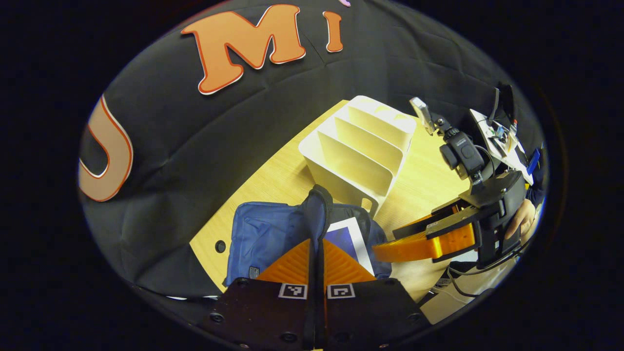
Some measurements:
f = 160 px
Need depth of the spot at (336, 122) from the camera. Answer: approx. 44.1 cm
So how much further back is the spot at (322, 113) than the spot at (210, 105), then? Answer: approx. 48.3 cm
Please determine how far apart the spot at (255, 153) and the spot at (276, 190) are. Answer: approx. 17.6 cm
From the camera, how far is the spot at (276, 190)? Answer: approx. 54.2 cm
Guess how far the spot at (255, 153) is from the lens. Answer: approx. 54.2 cm
Would you say the spot at (403, 218) lies more than 20 cm from where the camera is? Answer yes or no. Answer: yes
camera to the spot at (287, 256) distance pls Answer: approx. 10.7 cm
